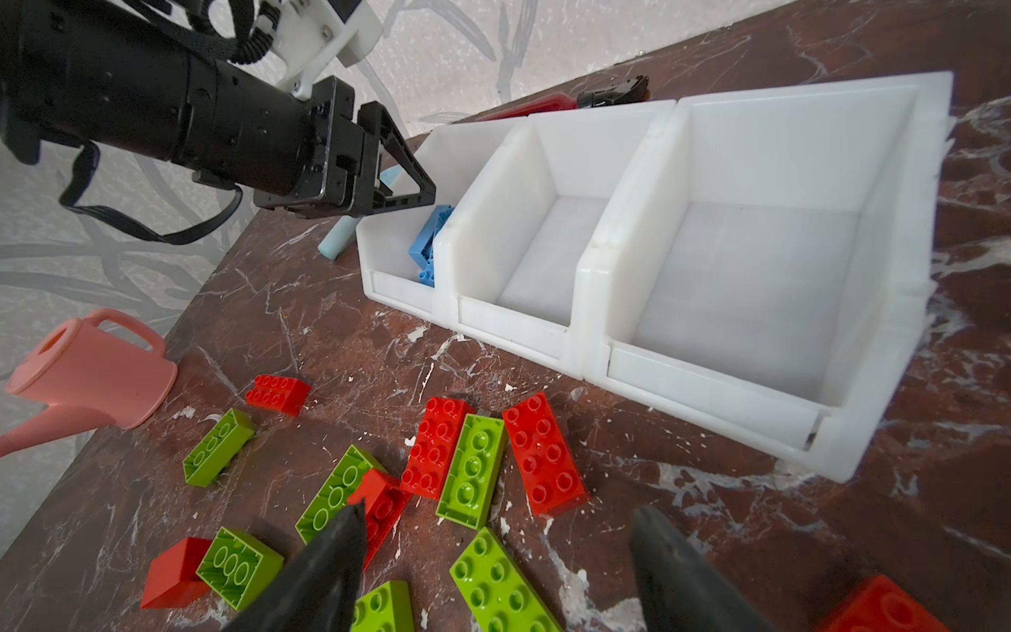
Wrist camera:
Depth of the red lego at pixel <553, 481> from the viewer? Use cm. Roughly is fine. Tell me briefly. Looks like 20 centimeters.
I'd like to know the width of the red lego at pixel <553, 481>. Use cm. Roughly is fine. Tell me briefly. Somewhere near 3 centimeters.
